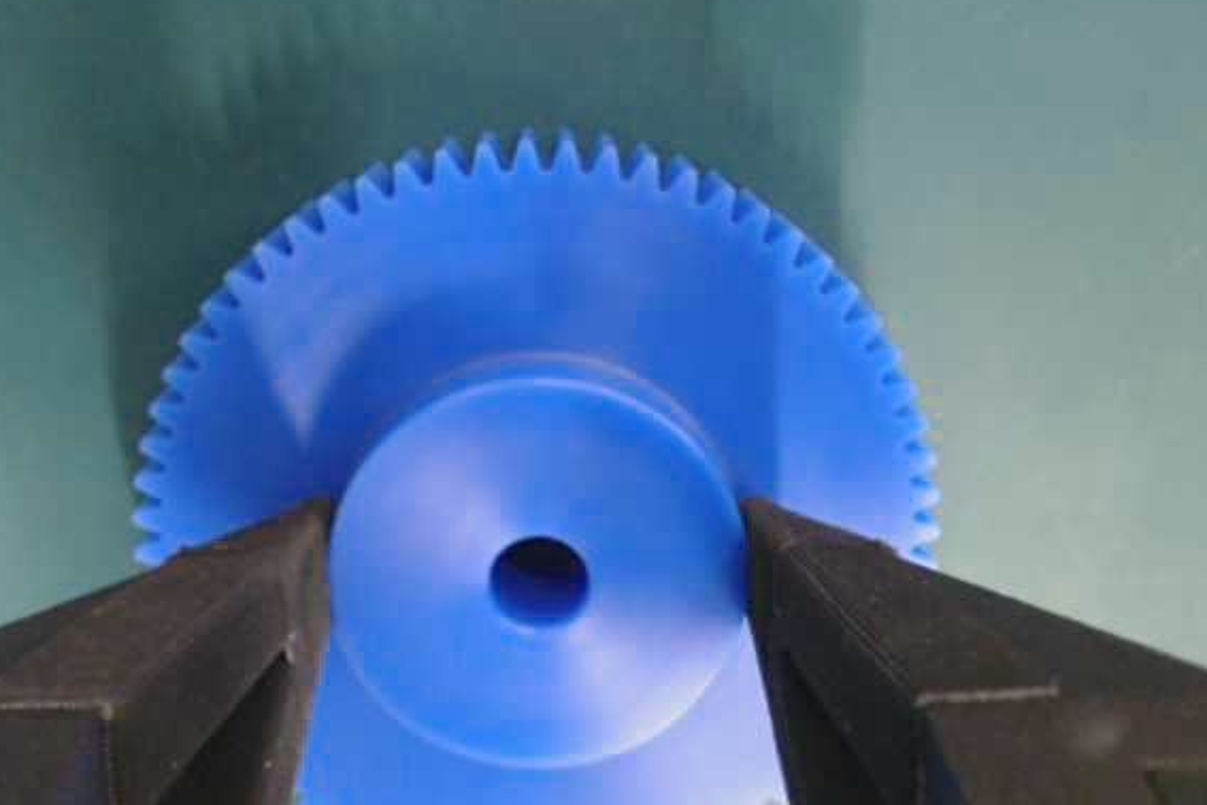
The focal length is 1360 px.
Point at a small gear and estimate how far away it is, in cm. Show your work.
Location: (563, 469)
Edge pixels: (332, 640), (865, 307)
Span in pixels = sqrt((865 - 332)^2 + (640 - 307)^2) = 628 px
Actual span ≈ 7.7 cm
Distance from the camera = focal length * actual span / span in pixels = 1360 * 7.7 / 628 = 16.7 cm
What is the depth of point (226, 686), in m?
0.128
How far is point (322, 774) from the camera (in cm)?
17.8
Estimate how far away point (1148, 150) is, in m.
0.176
